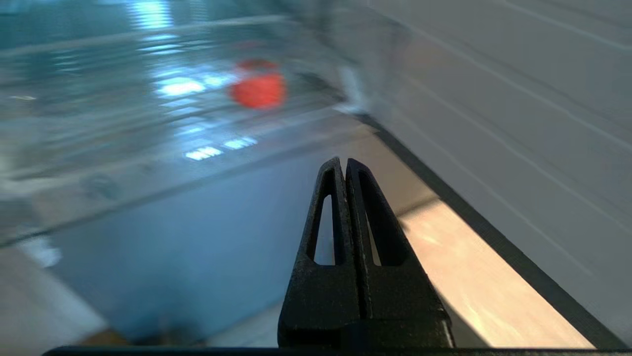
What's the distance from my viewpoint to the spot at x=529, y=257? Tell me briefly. The estimated depth of the spot at x=529, y=257 from the camera is 35.9cm.
